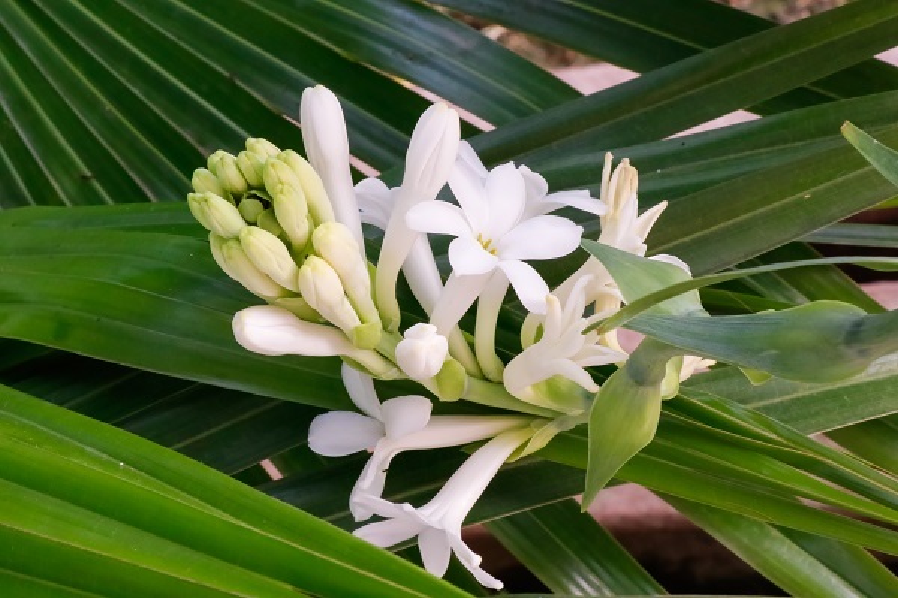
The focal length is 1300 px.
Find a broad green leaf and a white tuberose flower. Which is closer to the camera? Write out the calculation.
Broad green leaf: pixel (626, 413), depth ≈ 28.8 cm
White tuberose flower: pixel (392, 434), depth ≈ 32.4 cm
Compare the depths: 28.8 < 32.4
Closer: broad green leaf
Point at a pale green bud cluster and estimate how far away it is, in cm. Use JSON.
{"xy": [285, 238], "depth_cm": 31.1}
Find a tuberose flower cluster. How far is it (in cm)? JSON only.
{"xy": [368, 325], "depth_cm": 31.3}
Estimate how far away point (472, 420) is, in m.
0.341
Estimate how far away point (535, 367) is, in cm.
31.9
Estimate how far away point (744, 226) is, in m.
0.389
